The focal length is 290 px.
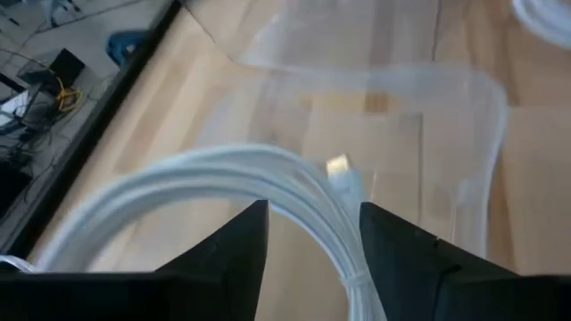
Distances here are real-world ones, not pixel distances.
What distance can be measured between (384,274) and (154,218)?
21.9 cm

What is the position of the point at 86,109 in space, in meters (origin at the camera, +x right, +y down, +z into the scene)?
(-1.581, -0.433, 2.248)

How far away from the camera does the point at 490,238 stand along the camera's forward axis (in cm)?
15.0

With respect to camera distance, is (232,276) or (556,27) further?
(556,27)

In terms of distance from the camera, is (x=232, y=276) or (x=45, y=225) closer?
(x=232, y=276)

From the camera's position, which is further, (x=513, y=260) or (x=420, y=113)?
(x=420, y=113)

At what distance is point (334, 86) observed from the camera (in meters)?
0.25

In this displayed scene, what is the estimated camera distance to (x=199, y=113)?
30.1 cm

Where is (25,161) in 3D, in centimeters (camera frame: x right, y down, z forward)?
(-197.4, -1.8, 214.8)

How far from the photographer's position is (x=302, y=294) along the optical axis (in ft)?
0.56

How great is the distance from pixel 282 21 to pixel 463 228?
0.29m

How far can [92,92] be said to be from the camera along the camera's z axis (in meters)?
2.39

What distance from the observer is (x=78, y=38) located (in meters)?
3.19

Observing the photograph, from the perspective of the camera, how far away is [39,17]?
3526mm

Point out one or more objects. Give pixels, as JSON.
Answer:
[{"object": "white USB cable", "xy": [223, 174]}]

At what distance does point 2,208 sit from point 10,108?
1.02 metres

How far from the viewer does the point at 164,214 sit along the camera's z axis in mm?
247

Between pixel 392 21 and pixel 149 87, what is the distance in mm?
295
